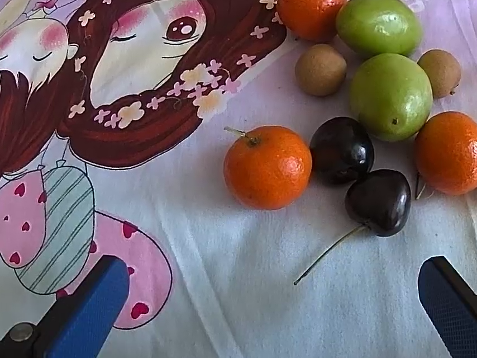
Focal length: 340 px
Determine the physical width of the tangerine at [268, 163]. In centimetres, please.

3.6

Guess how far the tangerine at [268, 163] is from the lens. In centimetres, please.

13.3

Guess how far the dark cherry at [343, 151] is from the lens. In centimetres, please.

14.3

